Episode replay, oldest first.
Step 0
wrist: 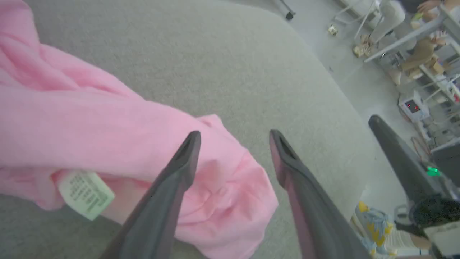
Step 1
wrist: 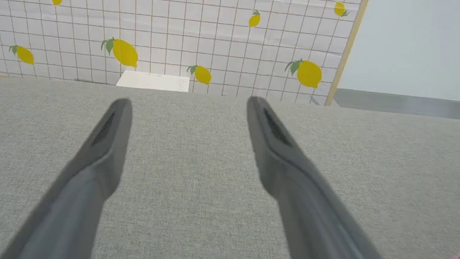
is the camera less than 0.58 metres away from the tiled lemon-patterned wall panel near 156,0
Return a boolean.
false
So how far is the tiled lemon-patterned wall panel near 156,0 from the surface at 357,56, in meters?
0.768
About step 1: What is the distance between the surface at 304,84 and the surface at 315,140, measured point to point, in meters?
0.638
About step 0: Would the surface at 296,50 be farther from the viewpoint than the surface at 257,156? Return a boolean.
true
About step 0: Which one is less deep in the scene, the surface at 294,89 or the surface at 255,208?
surface at 255,208
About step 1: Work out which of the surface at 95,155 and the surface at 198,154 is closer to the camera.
surface at 95,155
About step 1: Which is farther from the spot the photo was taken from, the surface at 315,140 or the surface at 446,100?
surface at 446,100
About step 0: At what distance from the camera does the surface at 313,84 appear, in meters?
0.373
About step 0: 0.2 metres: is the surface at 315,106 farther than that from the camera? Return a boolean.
true
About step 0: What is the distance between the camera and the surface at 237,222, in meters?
0.139
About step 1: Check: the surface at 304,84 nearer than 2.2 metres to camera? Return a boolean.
true
